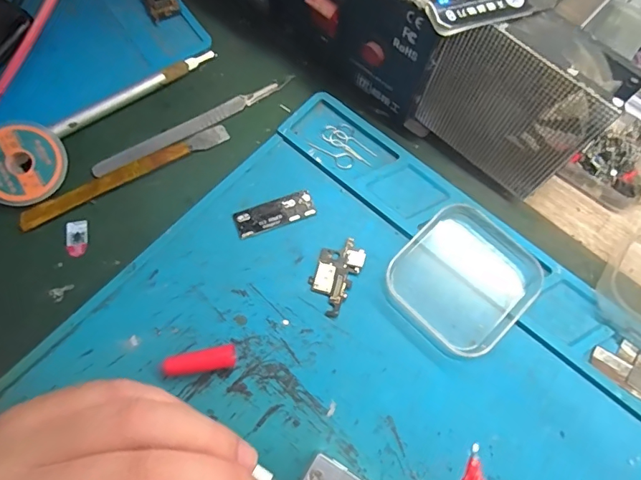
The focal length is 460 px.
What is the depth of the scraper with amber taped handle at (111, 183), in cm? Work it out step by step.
Opposite edges: (19, 224), (226, 130)
Physical span parallel to the image plane ≈ 12.7 cm
Span in pixels = √((226 − 19)² + (224 − 130)²) = 227 px
Depth = focal length × physical span / span in pixels = 460 × 12.7 / 227 = 25.7 cm
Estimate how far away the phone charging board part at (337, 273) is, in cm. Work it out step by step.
Opposite edges: (361, 248), (325, 315)
Physical span parallel to the image plane ≈ 3.9 cm
Span in pixels = √((361 − 325)² + (315 − 248)²) = 76 px
Depth = focal length × physical span / span in pixels = 460 × 3.9 / 76 = 23.6 cm
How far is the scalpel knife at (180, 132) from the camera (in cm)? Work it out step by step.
Opposite edges: (92, 174), (292, 78)
Physical span parallel to the image plane ≈ 13.0 cm
Span in pixels = √((292 − 92)² + (174 − 78)²) = 222 px
Depth = focal length × physical span / span in pixels = 460 × 13.0 / 222 = 26.9 cm
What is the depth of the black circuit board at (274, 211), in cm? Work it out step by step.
Opposite edges: (235, 227), (312, 201)
Physical span parallel to the image plane ≈ 4.4 cm
Span in pixels = √((312 − 235)² + (227 − 201)²) = 81 px
Depth = focal length × physical span / span in pixels = 460 × 4.4 / 81 = 25.0 cm
